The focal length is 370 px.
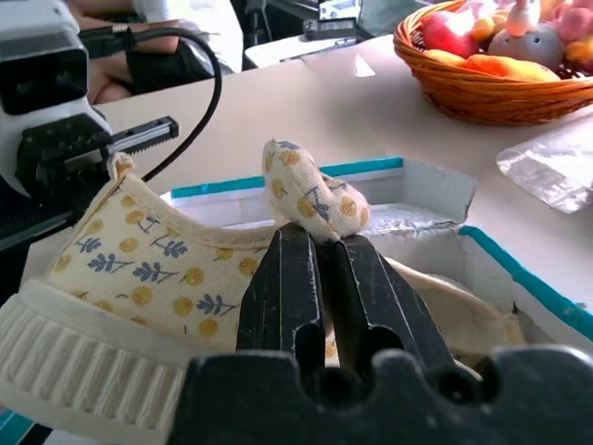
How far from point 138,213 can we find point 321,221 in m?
0.083

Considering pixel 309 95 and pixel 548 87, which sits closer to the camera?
pixel 548 87

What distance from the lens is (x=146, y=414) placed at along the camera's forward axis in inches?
3.86

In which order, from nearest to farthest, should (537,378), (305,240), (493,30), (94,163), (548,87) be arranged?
(537,378) → (305,240) → (94,163) → (548,87) → (493,30)

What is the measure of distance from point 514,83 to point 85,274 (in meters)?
0.406

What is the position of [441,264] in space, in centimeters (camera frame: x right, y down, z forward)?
(9.2, 2.6, 22.4)

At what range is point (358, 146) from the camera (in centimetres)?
43.1

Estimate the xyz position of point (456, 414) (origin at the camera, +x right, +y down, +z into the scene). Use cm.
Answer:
(2.3, 2.7, 5.1)

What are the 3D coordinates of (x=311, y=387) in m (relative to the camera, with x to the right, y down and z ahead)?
(0.003, 0.027, 0.059)

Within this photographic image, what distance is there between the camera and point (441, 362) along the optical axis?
0.068 metres

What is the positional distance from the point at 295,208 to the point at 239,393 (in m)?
0.049

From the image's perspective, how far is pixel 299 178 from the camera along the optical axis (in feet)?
0.312

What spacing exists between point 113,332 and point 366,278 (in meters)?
0.085

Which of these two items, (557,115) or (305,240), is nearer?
(305,240)

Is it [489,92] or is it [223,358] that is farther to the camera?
[489,92]

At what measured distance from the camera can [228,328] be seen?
0.106 m

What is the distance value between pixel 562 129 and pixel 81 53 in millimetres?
444

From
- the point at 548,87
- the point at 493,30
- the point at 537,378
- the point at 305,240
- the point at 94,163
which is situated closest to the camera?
the point at 537,378

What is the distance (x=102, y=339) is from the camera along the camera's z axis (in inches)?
4.41

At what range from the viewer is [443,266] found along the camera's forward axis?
0.225 m

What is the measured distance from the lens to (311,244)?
0.280 ft

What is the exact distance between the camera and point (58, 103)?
192mm

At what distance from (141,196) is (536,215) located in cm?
33.1
